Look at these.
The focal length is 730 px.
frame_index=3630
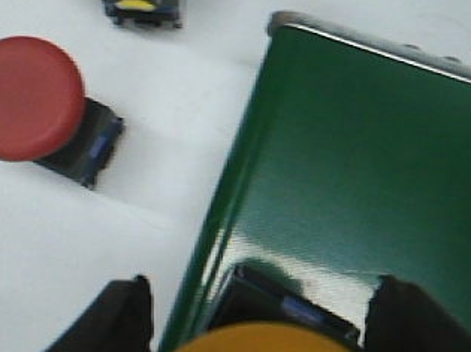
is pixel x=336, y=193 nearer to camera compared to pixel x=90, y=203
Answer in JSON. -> {"result": true}
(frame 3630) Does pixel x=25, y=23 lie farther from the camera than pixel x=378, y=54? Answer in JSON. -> {"result": true}
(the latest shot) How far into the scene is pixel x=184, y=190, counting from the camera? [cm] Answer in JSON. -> {"result_cm": 29.1}
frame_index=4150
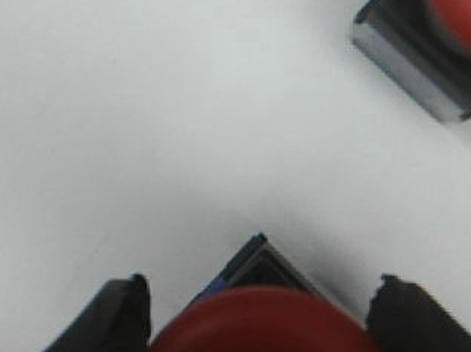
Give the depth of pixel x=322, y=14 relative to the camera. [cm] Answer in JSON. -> {"result_cm": 19.2}
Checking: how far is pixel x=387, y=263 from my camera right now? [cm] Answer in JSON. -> {"result_cm": 19.1}
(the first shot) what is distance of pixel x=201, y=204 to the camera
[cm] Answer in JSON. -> {"result_cm": 29.0}
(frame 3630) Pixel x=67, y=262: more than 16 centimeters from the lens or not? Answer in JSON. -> {"result": true}
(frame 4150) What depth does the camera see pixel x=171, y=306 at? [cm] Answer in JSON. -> {"result_cm": 19.3}
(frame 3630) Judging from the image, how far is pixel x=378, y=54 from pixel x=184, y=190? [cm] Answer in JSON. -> {"result_cm": 10.2}
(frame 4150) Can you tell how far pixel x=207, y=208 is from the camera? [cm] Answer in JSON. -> {"result_cm": 19.3}
